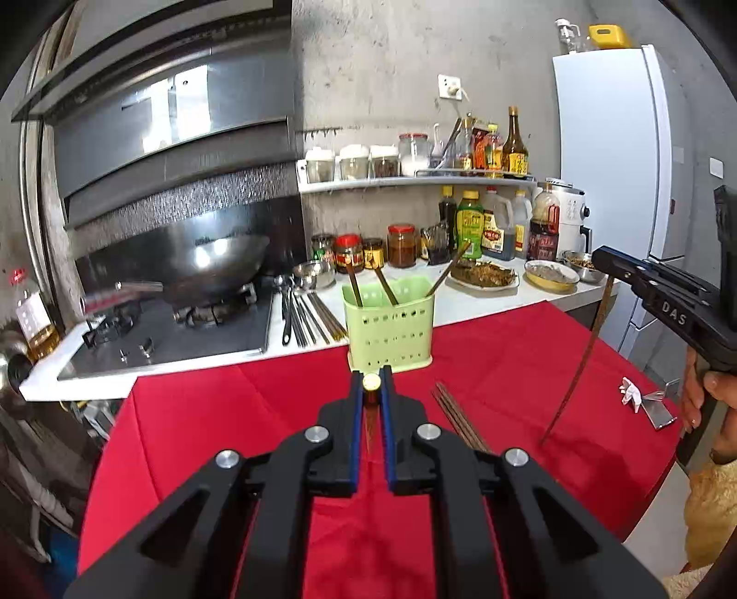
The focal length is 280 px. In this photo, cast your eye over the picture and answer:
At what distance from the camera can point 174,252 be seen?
759 mm

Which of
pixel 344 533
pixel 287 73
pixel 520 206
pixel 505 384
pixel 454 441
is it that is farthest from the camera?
pixel 520 206

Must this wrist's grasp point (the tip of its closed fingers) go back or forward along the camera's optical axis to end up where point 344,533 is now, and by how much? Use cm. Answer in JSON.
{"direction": "forward", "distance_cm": 10.3}

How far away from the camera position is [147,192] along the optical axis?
0.62 m

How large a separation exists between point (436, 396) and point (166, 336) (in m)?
0.64

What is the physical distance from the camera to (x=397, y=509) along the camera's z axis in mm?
258

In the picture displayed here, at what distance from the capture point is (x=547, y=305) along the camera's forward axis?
0.62 m

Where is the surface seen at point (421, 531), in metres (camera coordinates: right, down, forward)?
(0.057, 0.234, 0.231)

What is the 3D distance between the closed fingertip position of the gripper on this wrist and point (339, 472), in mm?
66

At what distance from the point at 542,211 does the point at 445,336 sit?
0.63 m

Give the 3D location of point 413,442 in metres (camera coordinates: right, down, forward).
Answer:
(0.013, 0.038, 0.076)

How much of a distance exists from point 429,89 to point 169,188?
0.89m

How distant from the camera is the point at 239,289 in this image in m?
0.65

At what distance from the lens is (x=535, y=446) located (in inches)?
11.88

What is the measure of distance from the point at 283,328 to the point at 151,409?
340 mm

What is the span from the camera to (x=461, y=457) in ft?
0.22

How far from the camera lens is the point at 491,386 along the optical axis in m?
0.41

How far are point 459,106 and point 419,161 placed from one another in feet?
1.05

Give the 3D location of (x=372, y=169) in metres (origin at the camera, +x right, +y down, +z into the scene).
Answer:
(0.014, -0.398, 0.733)

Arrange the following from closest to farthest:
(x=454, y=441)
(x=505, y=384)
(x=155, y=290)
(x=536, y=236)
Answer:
(x=454, y=441)
(x=505, y=384)
(x=155, y=290)
(x=536, y=236)

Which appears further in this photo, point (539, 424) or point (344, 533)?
point (539, 424)

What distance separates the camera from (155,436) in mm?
330

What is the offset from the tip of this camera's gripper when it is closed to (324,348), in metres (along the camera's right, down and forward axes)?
(-0.083, 0.038, 0.409)

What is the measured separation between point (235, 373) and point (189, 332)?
0.771 feet

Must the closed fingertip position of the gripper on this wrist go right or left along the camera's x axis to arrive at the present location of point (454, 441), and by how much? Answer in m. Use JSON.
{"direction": "right", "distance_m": 0.025}

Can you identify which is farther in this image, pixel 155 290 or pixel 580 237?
pixel 580 237
